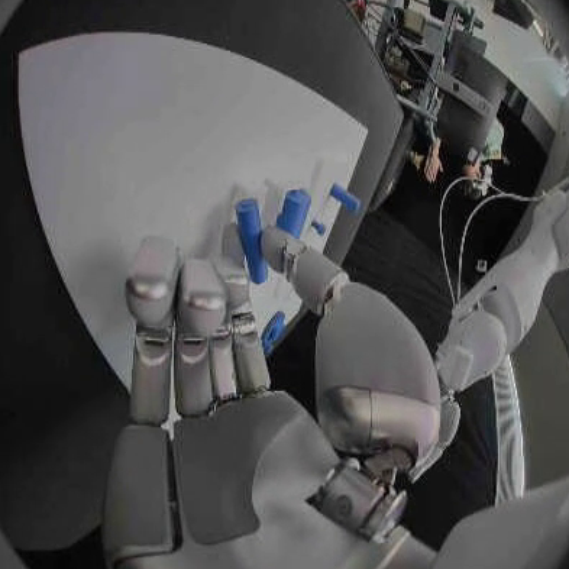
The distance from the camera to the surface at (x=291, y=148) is 0.15 m.
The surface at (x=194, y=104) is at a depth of 0.07 m.
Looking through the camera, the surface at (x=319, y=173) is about 0.20 m away.
